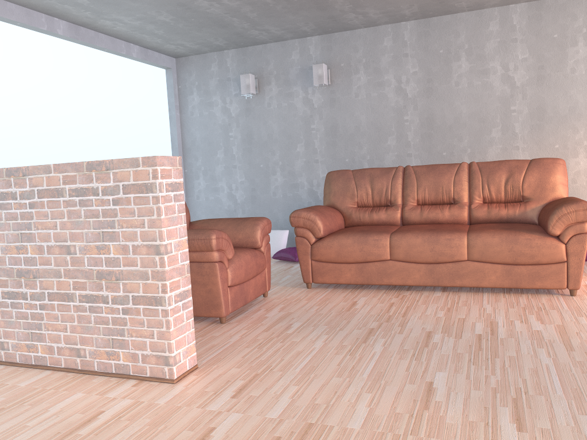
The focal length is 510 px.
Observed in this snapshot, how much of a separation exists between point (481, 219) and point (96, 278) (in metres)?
3.03

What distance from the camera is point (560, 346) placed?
2.56m

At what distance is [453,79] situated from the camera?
17.1 ft

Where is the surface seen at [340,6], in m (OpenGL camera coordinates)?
(0.43, 1.98, -4.72)

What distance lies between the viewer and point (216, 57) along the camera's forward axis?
20.2ft

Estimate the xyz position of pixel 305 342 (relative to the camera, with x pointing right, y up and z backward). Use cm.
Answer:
(7, -69, -284)

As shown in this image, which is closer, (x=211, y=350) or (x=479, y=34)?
(x=211, y=350)

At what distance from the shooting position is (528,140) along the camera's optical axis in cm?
503

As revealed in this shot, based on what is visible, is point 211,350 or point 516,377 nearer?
point 516,377

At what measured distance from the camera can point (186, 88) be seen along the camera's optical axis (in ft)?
20.8

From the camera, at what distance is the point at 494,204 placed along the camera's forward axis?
421 cm

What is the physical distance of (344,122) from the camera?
5669mm

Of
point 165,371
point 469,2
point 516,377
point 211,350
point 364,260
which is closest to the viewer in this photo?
point 516,377

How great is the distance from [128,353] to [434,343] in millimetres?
1566

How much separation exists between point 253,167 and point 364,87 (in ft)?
5.28

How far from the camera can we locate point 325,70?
558 centimetres

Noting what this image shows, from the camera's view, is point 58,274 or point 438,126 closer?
point 58,274

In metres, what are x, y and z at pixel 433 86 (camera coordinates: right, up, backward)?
(1.45, 1.39, -5.30)

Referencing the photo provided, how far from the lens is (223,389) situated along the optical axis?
89.2 inches

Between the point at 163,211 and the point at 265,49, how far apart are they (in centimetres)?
410

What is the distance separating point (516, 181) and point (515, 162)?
0.67ft

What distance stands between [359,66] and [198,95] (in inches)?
80.0

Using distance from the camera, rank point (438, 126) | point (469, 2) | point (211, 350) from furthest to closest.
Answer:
point (438, 126) > point (469, 2) > point (211, 350)
